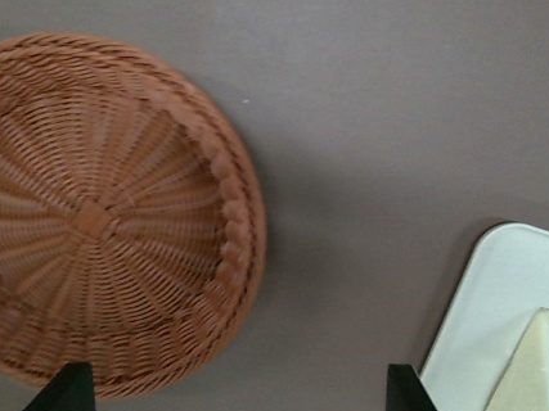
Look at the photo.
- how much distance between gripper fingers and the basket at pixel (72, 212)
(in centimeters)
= 31.0
